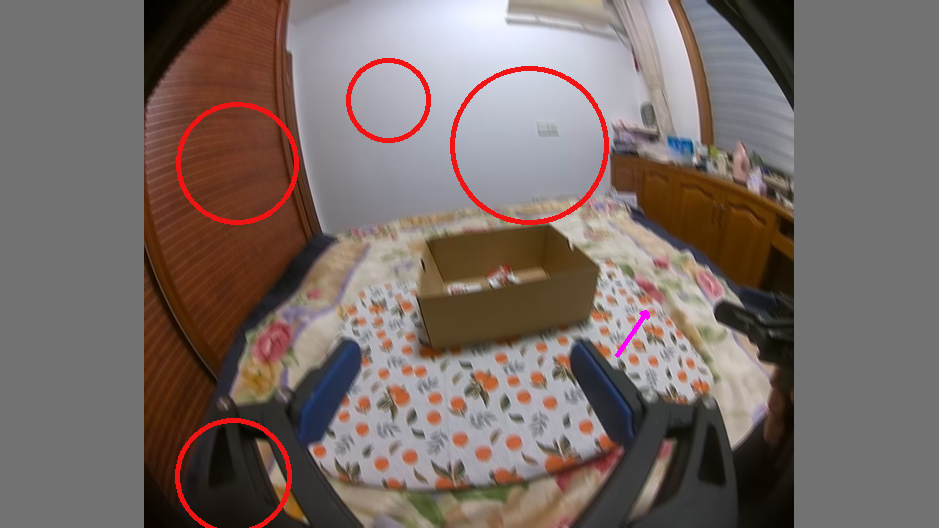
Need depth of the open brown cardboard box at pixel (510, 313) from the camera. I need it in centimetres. Close to 40.6 centimeters.
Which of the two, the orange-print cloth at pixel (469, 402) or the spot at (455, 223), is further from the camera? The spot at (455, 223) sits farther back.
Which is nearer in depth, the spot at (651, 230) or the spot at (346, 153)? The spot at (651, 230) is in front.
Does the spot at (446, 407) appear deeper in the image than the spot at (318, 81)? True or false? False
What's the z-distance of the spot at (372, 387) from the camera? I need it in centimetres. 36.7 centimeters from the camera.
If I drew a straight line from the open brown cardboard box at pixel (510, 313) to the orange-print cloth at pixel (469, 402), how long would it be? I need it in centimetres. It's about 15.9 centimeters.
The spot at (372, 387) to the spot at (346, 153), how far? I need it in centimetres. roughly 188.6 centimeters
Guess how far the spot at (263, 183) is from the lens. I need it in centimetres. Somewhere near 62.3 centimeters.
